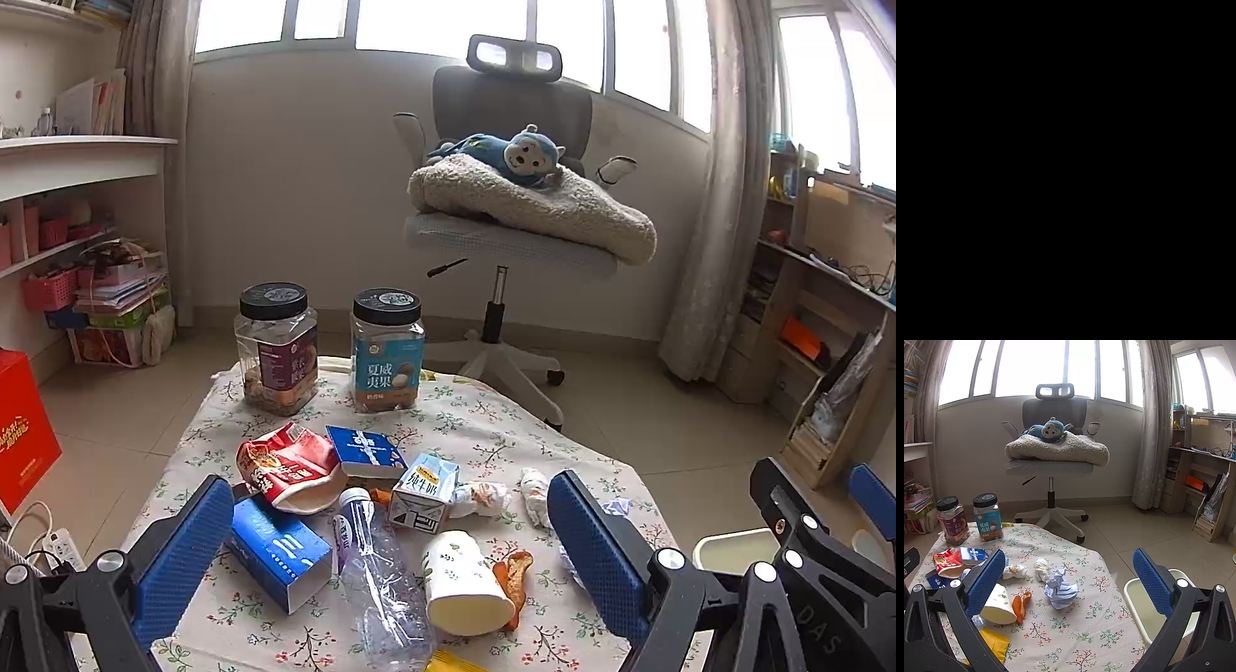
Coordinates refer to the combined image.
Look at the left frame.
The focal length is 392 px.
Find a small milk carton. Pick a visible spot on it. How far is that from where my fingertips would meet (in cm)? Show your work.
Where the fingertips would meet: pixel (391, 472), depth: about 13.1 cm
Small milk carton: pixel (423, 501), depth: about 33.3 cm
Forward = object depth - fingertip depth = 33.3 - 13.1 = 20.2 cm
Right of the fingertips: about 2.9 cm
Down from the fingertips: about 8.1 cm
Total distance = sqrt(forward^2 + right^2 + down^2) = sqrt(20.2^2 + 2.9^2 + 8.1^2) = 22.0 cm
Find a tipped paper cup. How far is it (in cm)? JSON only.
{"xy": [462, 578], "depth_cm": 26.4}
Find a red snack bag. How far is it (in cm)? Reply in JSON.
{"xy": [288, 464], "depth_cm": 39.3}
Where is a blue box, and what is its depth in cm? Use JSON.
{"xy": [279, 547], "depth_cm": 30.0}
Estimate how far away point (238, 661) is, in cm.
23.0
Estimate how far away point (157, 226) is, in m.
1.151
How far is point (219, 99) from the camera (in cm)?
104.3
